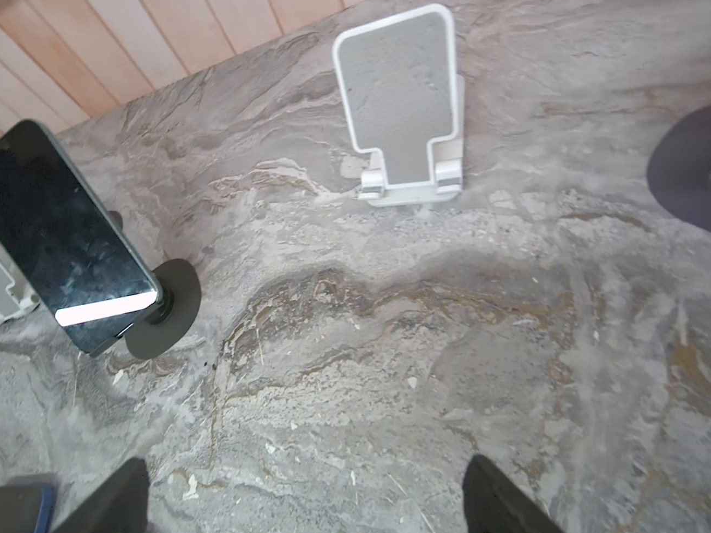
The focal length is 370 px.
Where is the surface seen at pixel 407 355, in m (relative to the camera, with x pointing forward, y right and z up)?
(0.221, 0.028, -0.049)

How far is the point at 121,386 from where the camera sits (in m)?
0.274

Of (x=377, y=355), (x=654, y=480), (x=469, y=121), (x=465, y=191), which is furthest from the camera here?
(x=469, y=121)

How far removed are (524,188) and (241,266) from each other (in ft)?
0.683

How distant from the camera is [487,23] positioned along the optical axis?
0.322m

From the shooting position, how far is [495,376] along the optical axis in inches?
8.03

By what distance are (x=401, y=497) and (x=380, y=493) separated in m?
0.010

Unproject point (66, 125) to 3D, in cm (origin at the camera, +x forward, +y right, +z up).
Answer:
(54.2, -47.9, 22.0)

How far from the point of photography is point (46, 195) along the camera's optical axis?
0.219m

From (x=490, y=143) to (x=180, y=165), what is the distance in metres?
0.305

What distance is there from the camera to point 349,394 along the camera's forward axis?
22.0 cm

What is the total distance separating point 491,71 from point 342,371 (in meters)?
0.240

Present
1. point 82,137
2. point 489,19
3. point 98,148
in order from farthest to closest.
point 82,137 → point 98,148 → point 489,19

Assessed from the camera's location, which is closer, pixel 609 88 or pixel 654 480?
pixel 654 480

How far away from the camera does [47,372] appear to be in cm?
30.7

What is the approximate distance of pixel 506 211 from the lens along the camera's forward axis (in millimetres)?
243

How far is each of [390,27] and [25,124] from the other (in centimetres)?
23.9

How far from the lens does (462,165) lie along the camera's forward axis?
0.249m

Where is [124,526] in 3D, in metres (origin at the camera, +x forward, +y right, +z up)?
(0.074, -0.051, -0.054)

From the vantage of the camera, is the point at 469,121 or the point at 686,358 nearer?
the point at 686,358

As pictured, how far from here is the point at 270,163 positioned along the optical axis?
33.3 centimetres

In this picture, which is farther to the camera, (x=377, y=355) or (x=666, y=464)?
(x=377, y=355)

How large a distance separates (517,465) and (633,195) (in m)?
0.152
